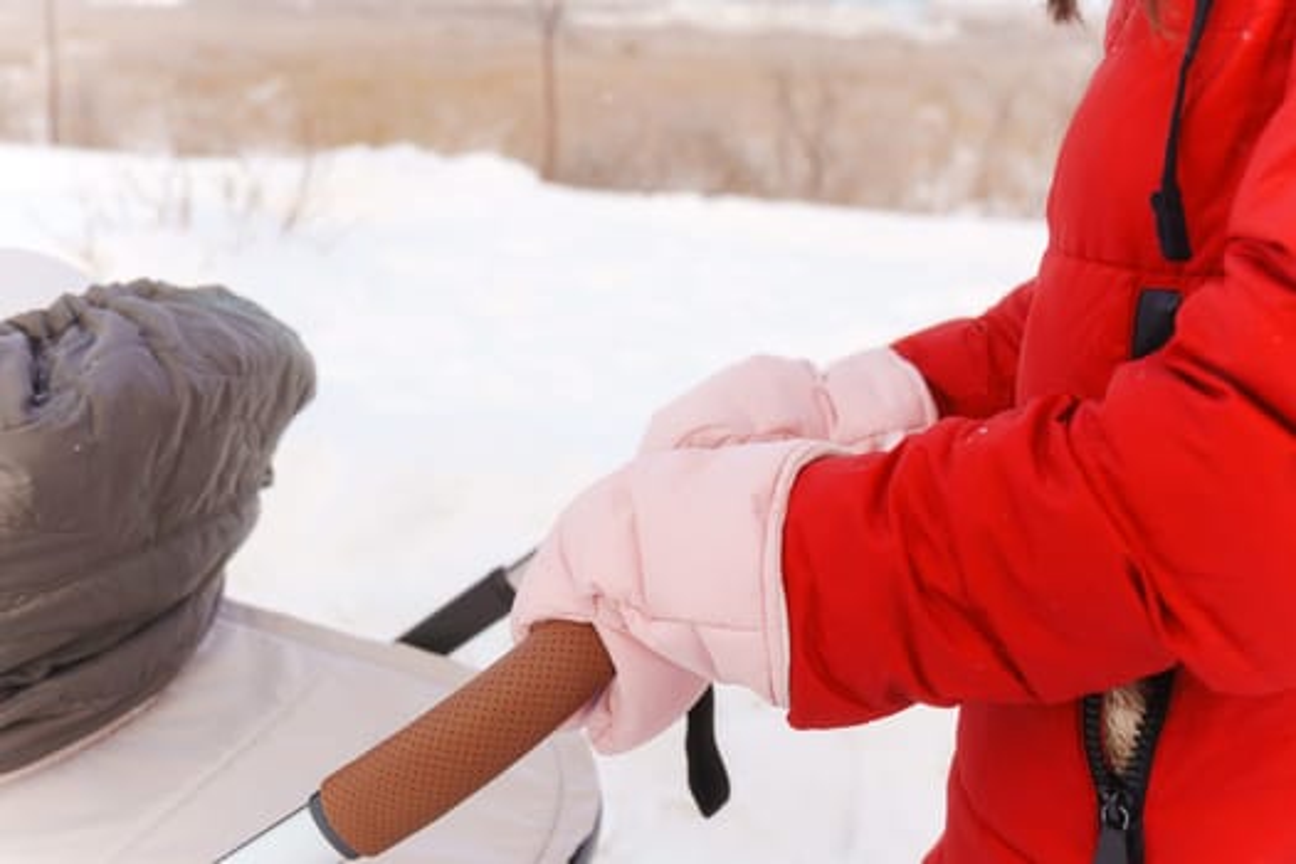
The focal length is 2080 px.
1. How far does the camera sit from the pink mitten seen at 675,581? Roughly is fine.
112 centimetres.
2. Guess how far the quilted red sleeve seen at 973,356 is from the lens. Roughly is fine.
146 centimetres.
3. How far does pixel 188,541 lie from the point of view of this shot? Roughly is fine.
147 centimetres.
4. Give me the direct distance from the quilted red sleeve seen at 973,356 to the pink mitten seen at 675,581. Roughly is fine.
43 centimetres.
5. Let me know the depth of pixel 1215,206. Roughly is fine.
114 centimetres.
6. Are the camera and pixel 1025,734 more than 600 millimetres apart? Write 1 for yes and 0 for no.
1
